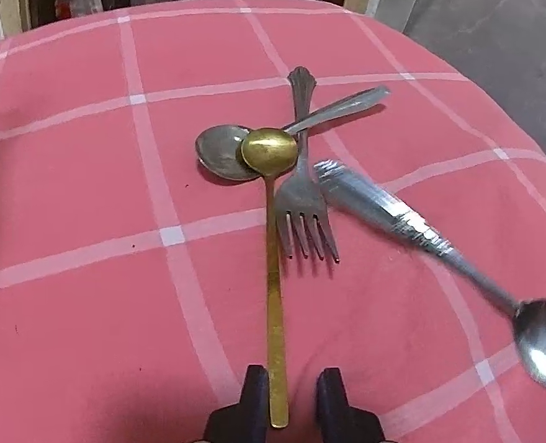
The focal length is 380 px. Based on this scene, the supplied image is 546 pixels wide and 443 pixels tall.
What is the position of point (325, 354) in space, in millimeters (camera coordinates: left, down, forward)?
(-18, 47, 129)

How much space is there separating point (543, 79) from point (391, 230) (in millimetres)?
634

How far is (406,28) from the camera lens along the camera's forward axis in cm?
81.3

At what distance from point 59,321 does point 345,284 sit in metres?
0.113

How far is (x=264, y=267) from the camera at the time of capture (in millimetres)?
152

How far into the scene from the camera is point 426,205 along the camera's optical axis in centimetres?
18.8

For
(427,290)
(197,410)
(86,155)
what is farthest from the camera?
(86,155)

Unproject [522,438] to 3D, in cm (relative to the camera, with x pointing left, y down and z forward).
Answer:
(-10.1, 8.3, 11.0)

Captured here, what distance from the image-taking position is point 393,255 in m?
0.163

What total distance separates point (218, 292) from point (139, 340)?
0.114ft

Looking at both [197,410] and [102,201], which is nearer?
[197,410]

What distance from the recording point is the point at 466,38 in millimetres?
668

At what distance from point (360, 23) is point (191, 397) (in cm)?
34.3

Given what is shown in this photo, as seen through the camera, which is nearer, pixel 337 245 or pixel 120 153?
pixel 337 245

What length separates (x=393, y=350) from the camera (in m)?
0.131

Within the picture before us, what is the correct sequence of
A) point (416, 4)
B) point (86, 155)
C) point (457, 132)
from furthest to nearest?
point (416, 4) → point (457, 132) → point (86, 155)

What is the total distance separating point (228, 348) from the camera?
126 millimetres

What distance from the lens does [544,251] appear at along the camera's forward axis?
0.174 meters

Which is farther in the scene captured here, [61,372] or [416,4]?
[416,4]

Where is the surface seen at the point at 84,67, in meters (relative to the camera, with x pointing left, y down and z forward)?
(0.130, -0.111, 0.228)

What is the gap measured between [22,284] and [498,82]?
80.1 centimetres

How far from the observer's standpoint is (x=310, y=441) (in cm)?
10.7

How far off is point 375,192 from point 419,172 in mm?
52
